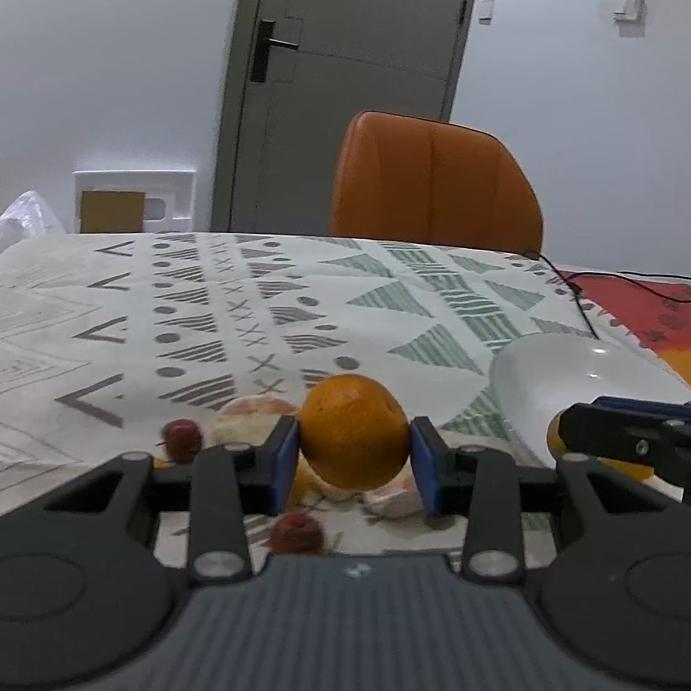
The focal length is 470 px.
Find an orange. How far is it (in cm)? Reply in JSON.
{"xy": [353, 425], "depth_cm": 13.7}
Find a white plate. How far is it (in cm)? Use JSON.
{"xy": [542, 374], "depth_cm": 33.6}
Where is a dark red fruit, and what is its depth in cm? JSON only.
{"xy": [296, 530], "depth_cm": 18.8}
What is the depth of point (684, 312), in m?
0.626
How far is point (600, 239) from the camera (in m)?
1.098
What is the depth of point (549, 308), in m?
0.500
